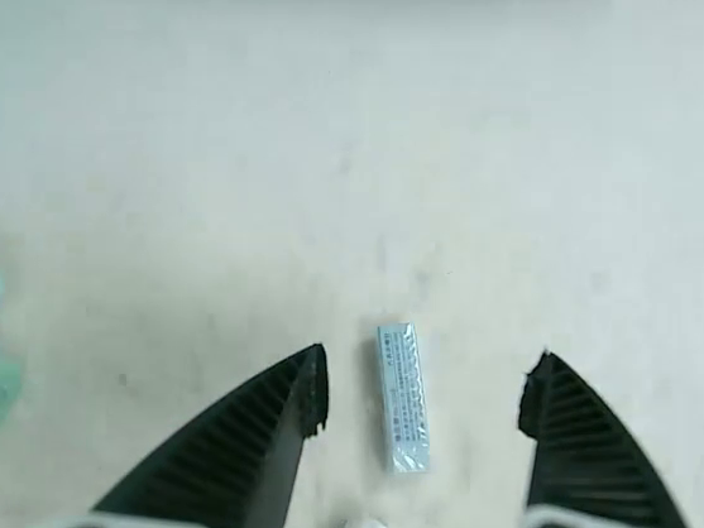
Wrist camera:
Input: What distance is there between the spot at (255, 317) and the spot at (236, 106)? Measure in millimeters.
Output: I'd say 128 millimeters.
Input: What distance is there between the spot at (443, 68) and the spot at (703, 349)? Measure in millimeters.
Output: I'd say 202 millimeters.
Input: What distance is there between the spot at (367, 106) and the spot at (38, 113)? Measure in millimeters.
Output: I'd say 184 millimeters.
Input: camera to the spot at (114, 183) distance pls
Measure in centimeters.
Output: 30.3 centimeters or so.
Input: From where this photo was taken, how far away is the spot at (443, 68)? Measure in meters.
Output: It's 0.334 meters away.
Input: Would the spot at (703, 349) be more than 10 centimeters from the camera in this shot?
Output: Yes
